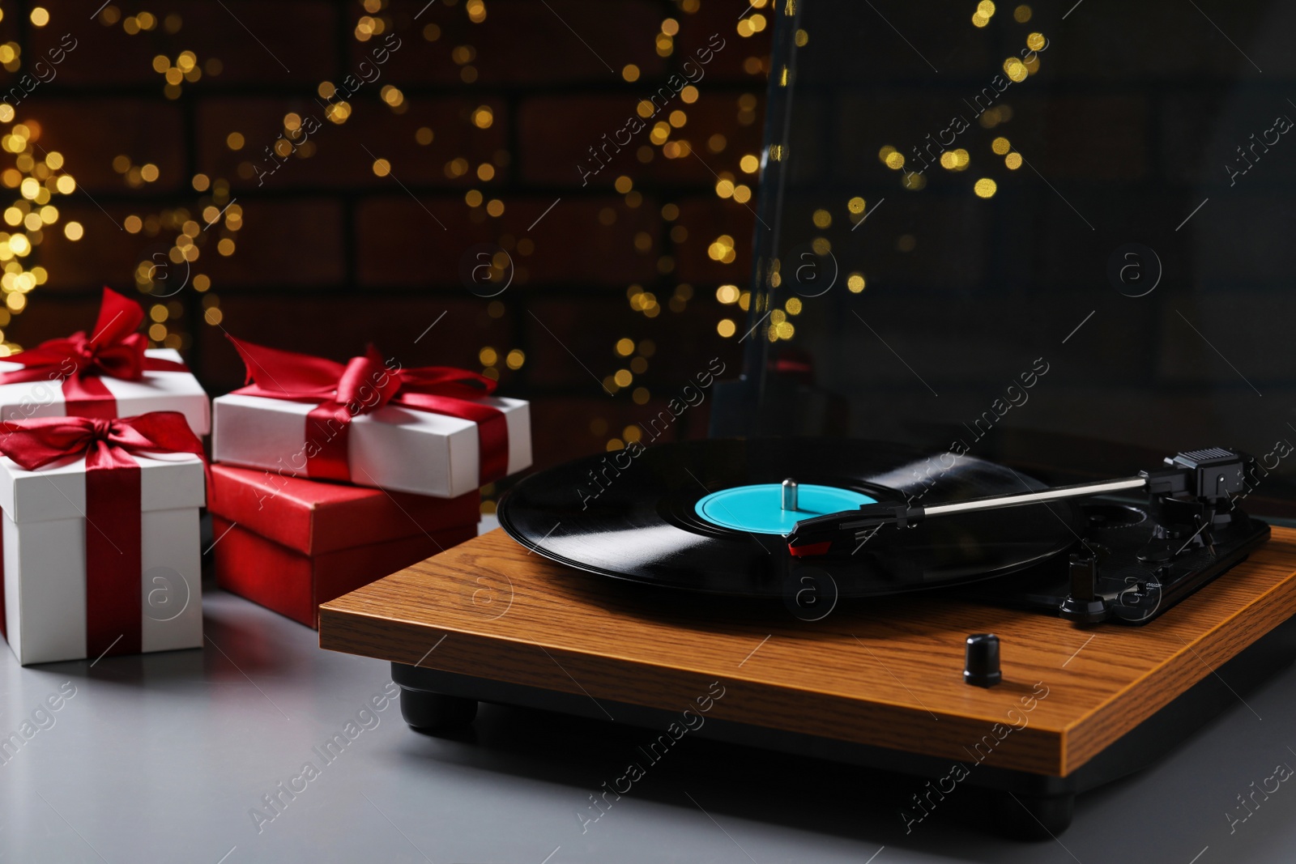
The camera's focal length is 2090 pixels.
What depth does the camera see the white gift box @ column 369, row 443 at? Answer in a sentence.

Relative to the camera, the white gift box @ column 369, row 443 sits at a depth of 1.30 m.

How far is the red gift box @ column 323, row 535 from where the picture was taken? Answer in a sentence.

From the lens, the red gift box @ column 323, row 535 is about 1.27 m away.

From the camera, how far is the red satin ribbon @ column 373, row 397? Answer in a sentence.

The distance between the lens and the red satin ribbon @ column 373, row 397 is 1.32 m.

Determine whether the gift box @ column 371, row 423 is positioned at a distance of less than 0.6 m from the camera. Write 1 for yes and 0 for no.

0

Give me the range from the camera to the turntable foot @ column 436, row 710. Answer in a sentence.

The turntable foot @ column 436, row 710 has a depth from the camera of 1.11 m.

